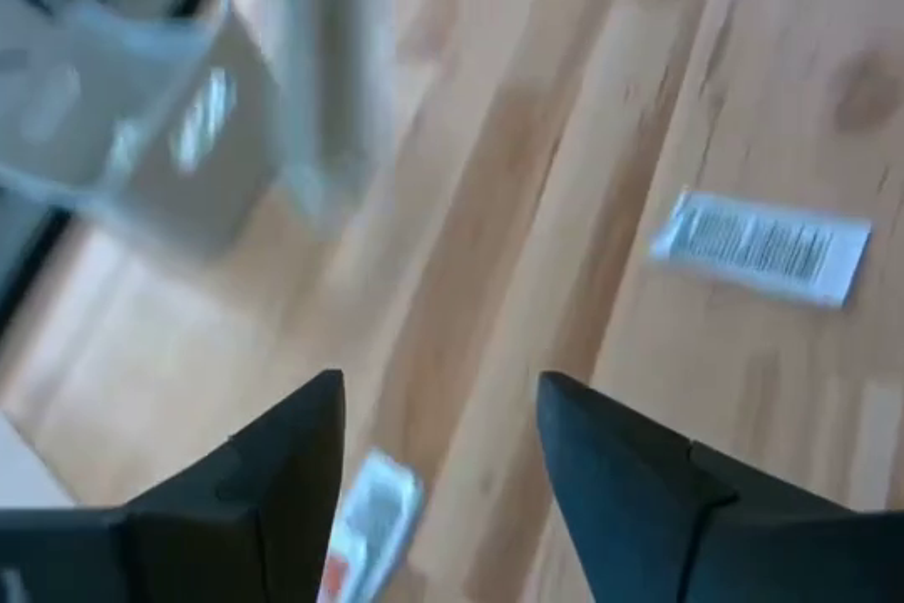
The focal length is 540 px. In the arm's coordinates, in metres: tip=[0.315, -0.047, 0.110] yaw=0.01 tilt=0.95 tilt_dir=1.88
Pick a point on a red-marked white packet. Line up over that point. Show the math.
Red-marked white packet: pixel (369, 513)
Where the gripper would land: (542, 502)
Error right in the image ≈ -0.070 m
Error up in the image ≈ 0.001 m
Image right, in the arm's axes = (cos(yaw), sin(yaw)) = (cos(0.01), sin(0.01)) = (1.000, 0.010)
Image up, in the arm's axes = (-sin(yaw), cos(yaw)) = (-0.010, 1.000)
Move = error right × image right + error up × image up = -0.070 × (1.000, 0.010) + 0.001 × (-0.010, 1.000) = (-0.070, 0.000) m
Goal = tip + move = (0.315, -0.047) + (-0.070, 0.000) = (0.245, -0.047) m
Length of the move = √((-0.070)² + 0.000²) = 0.070 m
Lined up before moving (within 0.02 m)? 0.070 ≥ 0.02, so no
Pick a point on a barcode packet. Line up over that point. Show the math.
Barcode packet: pixel (765, 248)
Where the gripper would land: (542, 502)
Error right in the image ≈ 0.094 m
Error up in the image ≈ 0.079 m
Image right, in the arm's axes = (cos(yaw), sin(yaw)) = (cos(0.01), sin(0.01)) = (1.000, 0.010)
Image up, in the arm's axes = (-sin(yaw), cos(yaw)) = (-0.010, 1.000)
Move = error right × image right + error up × image up = 0.094 × (1.000, 0.010) + 0.079 × (-0.010, 1.000) = (0.093, 0.080) m
Goal = tip + move = (0.315, -0.047) + (0.093, 0.080) = (0.408, 0.033) m
Length of the move = √(0.093² + 0.080²) = 0.123 m
Lined up before moving (within 0.02 m)? 0.123 ≥ 0.02, so no
